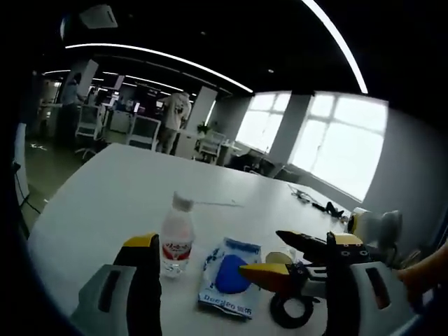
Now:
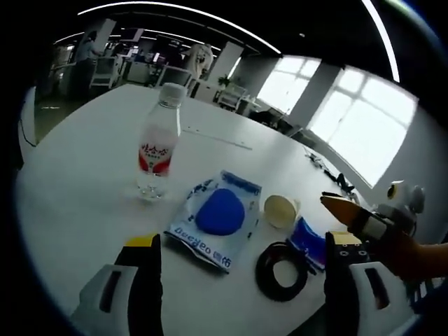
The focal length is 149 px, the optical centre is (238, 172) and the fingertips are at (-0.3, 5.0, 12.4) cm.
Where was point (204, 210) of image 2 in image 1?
[219, 276]
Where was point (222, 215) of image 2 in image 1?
[235, 276]
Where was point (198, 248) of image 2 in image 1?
[225, 307]
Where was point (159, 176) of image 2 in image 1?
[182, 261]
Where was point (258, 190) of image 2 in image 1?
[258, 249]
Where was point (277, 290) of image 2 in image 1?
[290, 321]
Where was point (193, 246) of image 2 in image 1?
[221, 306]
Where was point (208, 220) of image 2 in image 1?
[226, 283]
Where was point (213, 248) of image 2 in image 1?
[236, 303]
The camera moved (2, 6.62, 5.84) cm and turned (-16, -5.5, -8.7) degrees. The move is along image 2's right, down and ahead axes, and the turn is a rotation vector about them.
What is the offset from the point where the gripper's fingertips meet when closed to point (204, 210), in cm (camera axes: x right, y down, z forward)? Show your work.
Match in image 1: (219, 276)
Lens distortion: too large to triangulate
Estimated depth ≈ 23.7 cm
Right of the camera ≈ -5.8 cm
Down from the camera ≈ 6.3 cm
Offset = (right, down, depth) − fingertips = (-5.8, 6.3, 23.7) − (-0.3, 5.0, 12.4) = (-5.5, 1.3, 11.3) cm
Between the fingers? no
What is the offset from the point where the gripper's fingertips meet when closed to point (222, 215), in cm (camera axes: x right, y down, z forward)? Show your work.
Match in image 1: (235, 276)
Lens distortion: too large to triangulate
Estimated depth ≈ 24.7 cm
Right of the camera ≈ -2.7 cm
Down from the camera ≈ 7.3 cm
Offset = (right, down, depth) − fingertips = (-2.7, 7.3, 24.7) − (-0.3, 5.0, 12.4) = (-2.4, 2.3, 12.3) cm
Between the fingers? no
